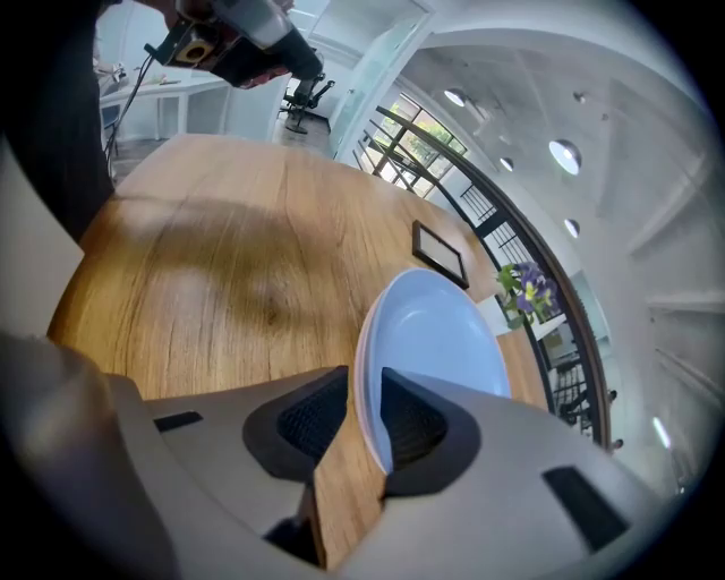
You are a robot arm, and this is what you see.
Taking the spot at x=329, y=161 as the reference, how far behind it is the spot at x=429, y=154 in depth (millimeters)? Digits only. 4485
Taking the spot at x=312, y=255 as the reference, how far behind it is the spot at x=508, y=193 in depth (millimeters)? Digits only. 3710
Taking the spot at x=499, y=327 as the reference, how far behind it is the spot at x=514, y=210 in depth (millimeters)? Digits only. 347
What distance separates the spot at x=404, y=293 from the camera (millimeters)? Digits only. 185
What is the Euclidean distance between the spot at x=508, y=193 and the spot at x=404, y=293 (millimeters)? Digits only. 6362
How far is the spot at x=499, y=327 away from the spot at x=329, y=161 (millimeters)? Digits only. 483
